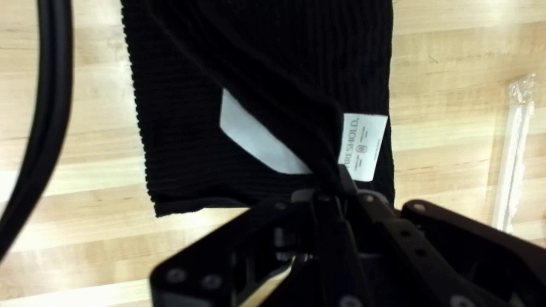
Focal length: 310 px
<question>Say how far the cloth at (184, 140) is from the white printed label at (363, 144).</question>
<answer>It's about 5.5 in.</answer>
<question>the white printed label at (363, 144), width</question>
<answer>Roughly 0.8 in.</answer>
<question>How far does the wrapped white strip at (514, 158) lie from the point of view of this shot?</question>
<answer>That's 12.1 in.</answer>
